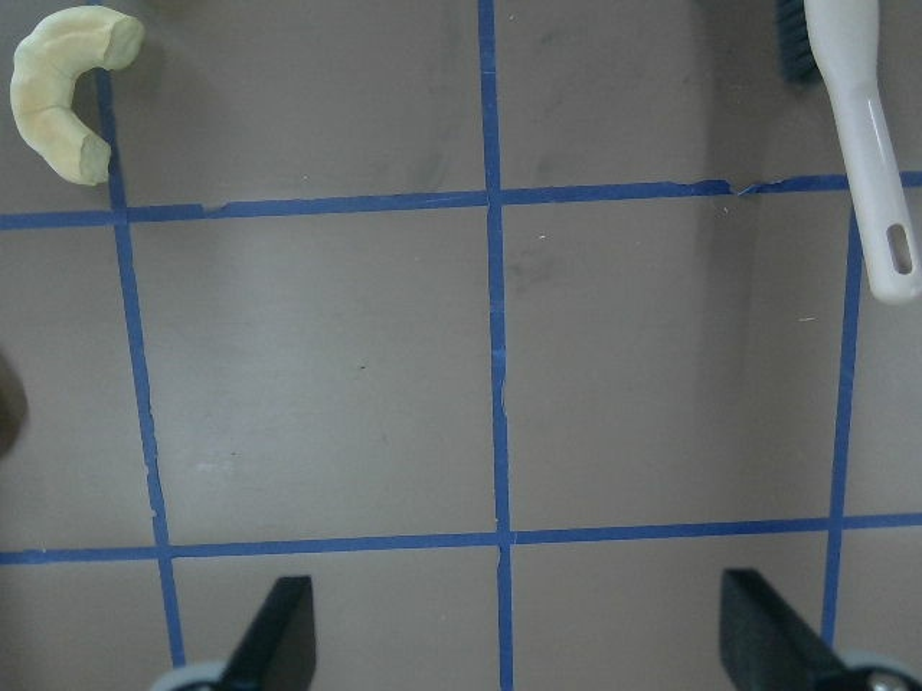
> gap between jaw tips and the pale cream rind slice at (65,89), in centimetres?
The fingertips are 41.4 centimetres from the pale cream rind slice at (65,89).
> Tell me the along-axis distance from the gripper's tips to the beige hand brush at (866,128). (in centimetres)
Around 22.0 centimetres forward.
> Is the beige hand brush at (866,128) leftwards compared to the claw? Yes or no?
no
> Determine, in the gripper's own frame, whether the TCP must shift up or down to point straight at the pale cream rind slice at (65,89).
In the tool frame, pointing straight at the pale cream rind slice at (65,89) requires the gripper to move up.
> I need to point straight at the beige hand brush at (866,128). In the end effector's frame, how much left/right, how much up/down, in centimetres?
Aligning the claw with the beige hand brush at (866,128) in the end effector's frame takes 20.9 centimetres right and 15.8 centimetres up.
